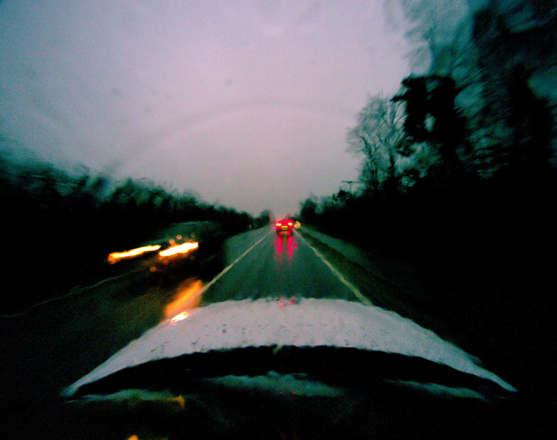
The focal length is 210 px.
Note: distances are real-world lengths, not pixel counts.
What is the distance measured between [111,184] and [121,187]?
7.13ft

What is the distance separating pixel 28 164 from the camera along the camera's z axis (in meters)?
17.8

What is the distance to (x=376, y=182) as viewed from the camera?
3143 centimetres

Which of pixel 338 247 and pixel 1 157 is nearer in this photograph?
pixel 338 247

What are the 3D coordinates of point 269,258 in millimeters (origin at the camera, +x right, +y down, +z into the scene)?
(-519, 1574, 8249)

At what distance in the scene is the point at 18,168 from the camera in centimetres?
1604

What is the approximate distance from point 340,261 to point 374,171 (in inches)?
1454

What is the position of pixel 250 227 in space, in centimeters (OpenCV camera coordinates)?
(-567, 150, 3734)

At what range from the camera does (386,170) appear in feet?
99.9

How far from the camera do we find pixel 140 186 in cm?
2871

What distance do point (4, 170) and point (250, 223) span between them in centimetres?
2692

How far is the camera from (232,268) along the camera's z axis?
7.19 metres

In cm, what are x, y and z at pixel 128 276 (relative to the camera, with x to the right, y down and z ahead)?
(-495, 182, 668)

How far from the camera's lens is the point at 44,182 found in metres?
20.8

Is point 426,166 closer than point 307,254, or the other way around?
point 307,254

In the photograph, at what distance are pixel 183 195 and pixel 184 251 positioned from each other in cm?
4202

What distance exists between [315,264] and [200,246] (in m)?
4.08

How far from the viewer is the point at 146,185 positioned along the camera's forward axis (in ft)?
96.1

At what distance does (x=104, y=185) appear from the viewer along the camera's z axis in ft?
73.7

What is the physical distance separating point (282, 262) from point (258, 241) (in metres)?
7.31

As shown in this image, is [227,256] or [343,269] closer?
[343,269]

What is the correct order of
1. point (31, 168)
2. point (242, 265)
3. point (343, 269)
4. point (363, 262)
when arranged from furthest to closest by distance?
point (31, 168), point (363, 262), point (242, 265), point (343, 269)

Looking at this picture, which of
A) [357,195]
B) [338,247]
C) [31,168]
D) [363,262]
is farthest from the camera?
[357,195]
